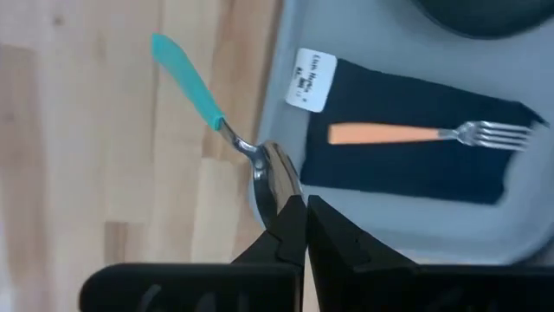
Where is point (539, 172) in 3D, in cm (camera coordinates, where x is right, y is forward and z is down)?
(30.3, 32.2, 1.7)

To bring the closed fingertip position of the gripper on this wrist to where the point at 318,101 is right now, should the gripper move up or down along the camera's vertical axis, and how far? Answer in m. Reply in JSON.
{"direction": "up", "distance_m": 0.067}

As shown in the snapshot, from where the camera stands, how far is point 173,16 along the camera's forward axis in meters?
0.227

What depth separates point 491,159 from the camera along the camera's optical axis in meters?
0.299

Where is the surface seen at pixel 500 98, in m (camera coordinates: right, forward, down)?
(0.228, 0.285, -0.061)

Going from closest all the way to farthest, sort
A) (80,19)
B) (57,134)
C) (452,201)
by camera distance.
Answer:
1. (80,19)
2. (57,134)
3. (452,201)

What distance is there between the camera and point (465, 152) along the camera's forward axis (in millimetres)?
291

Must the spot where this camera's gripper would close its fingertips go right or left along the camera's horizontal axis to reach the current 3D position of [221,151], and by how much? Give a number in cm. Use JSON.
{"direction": "left", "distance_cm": 6.5}

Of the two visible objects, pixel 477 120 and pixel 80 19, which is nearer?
pixel 80 19

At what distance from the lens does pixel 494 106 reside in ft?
0.903

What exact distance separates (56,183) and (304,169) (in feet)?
0.761

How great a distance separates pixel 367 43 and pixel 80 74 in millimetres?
248

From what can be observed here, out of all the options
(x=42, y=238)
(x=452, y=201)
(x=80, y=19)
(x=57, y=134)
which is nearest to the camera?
(x=80, y=19)

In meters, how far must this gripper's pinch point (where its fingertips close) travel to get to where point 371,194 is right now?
0.214

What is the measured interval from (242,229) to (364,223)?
0.135 meters

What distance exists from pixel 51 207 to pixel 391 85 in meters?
0.339

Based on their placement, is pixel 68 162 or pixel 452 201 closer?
pixel 68 162

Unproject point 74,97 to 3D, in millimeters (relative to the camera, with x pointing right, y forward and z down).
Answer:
(-174, 237, -51)

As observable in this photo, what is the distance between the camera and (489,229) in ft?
1.117

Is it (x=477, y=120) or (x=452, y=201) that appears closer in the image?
(x=477, y=120)

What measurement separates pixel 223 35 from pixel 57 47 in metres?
0.133

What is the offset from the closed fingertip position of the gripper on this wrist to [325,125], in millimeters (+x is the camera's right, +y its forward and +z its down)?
(32, 148, -48)

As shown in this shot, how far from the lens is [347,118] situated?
0.847 feet

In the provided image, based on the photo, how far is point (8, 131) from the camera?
23.8 cm

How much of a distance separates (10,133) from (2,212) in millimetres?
81

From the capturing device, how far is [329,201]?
0.979ft

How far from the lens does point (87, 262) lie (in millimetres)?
289
